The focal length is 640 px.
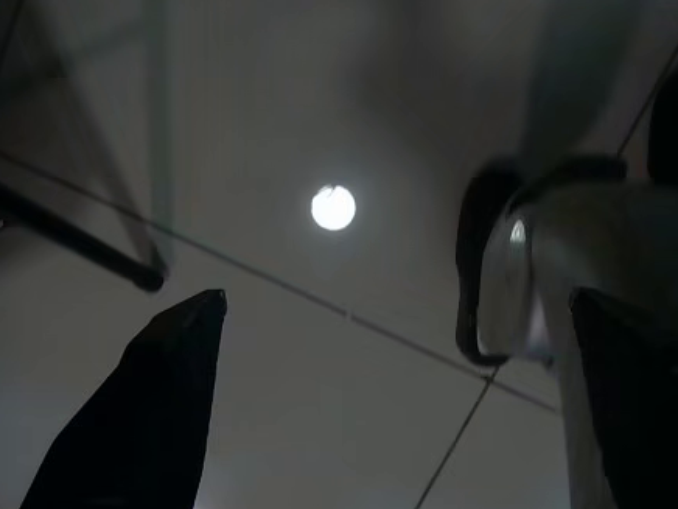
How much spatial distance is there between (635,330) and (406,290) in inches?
20.87

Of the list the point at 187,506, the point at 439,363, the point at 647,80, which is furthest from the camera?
the point at 439,363

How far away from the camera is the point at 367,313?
62.9 centimetres

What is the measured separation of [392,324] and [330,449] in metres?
0.151

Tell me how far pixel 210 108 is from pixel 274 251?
0.147m

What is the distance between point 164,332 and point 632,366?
6.8cm

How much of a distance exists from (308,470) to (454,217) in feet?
1.007

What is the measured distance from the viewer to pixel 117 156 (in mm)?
608

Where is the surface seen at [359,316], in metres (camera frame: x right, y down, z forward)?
(0.021, 0.062, 0.630)

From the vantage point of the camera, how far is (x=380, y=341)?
0.634m

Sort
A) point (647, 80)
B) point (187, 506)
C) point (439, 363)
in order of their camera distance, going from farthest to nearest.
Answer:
1. point (439, 363)
2. point (647, 80)
3. point (187, 506)

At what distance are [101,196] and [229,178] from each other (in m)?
0.126

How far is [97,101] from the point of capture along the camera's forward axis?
23.55 inches

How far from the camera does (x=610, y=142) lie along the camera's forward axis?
0.577 m

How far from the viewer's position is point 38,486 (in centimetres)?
7.2

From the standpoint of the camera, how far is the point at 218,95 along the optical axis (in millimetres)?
590

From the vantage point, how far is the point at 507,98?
1.880 feet

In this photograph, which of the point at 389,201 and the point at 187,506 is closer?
the point at 187,506

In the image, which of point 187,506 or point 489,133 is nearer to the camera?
point 187,506

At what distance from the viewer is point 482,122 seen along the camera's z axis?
1.900 ft

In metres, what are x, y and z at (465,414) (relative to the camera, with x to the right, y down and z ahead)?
(0.130, 0.164, 0.645)

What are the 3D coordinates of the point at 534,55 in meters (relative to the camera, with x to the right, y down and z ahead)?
(0.176, -0.179, 0.563)
